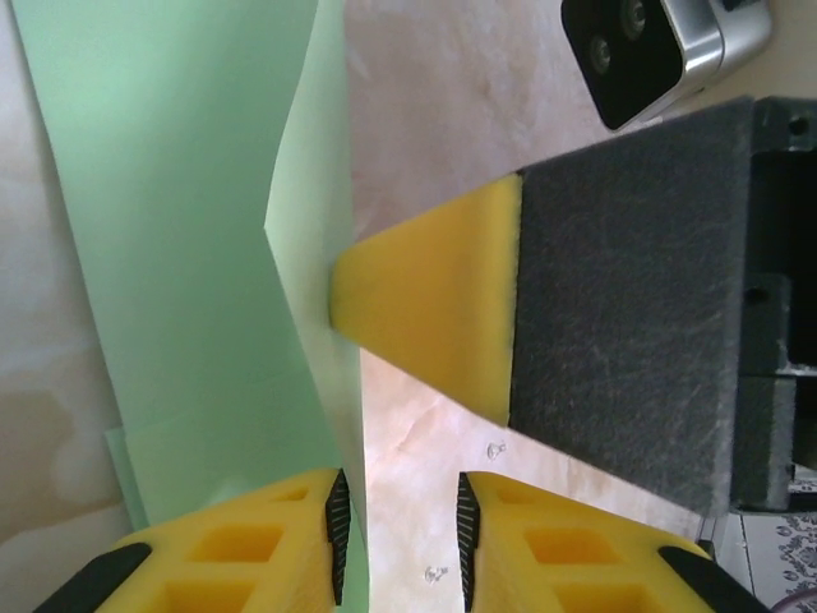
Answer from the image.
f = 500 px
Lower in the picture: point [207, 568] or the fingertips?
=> point [207, 568]
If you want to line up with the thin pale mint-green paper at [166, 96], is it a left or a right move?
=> left
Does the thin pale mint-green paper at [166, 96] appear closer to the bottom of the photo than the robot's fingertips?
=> no
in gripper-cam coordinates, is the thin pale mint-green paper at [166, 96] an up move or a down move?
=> up
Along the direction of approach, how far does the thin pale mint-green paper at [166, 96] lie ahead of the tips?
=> 4.6 centimetres
